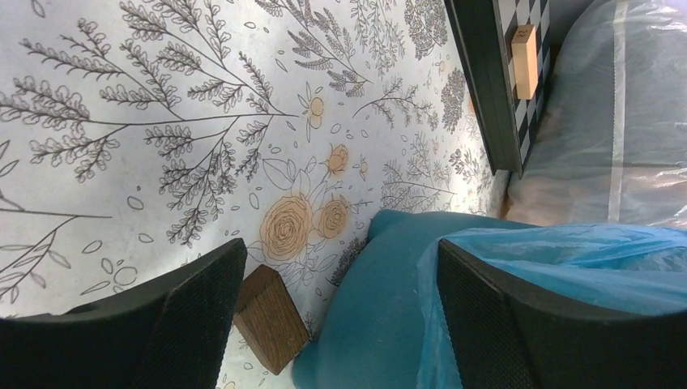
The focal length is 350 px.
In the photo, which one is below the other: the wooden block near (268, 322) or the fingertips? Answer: the wooden block near (268, 322)
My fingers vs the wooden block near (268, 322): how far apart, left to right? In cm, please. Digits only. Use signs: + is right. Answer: -3.8
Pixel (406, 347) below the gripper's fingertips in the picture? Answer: yes
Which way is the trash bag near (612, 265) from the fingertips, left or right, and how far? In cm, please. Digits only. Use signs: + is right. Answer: +12.0
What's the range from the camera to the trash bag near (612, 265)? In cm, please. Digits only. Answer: 15.2
